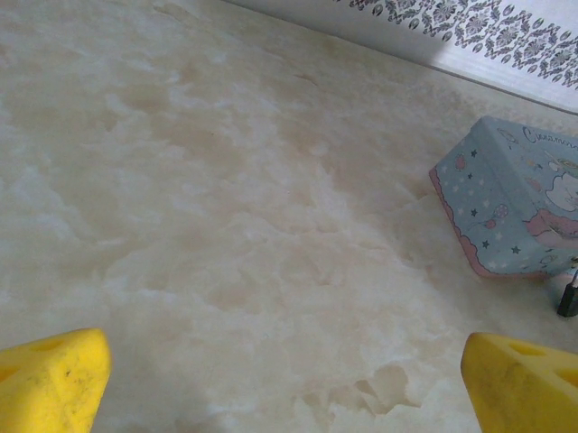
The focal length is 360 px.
Compare the depth of pixel (527, 43) and the padlock seen at (569, 294). Which is farther? -> Pixel (527, 43)
Please tell me whether pixel (196, 14) or pixel (286, 161) is farther from the camera. -> Pixel (196, 14)
Which is nearer in depth, pixel (490, 247) or pixel (106, 262)? -> Pixel (106, 262)
Report the depth value at pixel (162, 37). -> 338 millimeters
Quick one: depth of pixel (508, 192)? -> 284 millimeters
I'd like to know the distance between pixel (527, 43) and the padlock seen at (569, 294). -> 414 millimeters
How far does pixel (286, 161) sit from pixel (106, 262)? -> 162 millimeters
If you measured straight from pixel (508, 192) to pixel (196, 14) with a ruler, what would you get? -> 354 millimeters
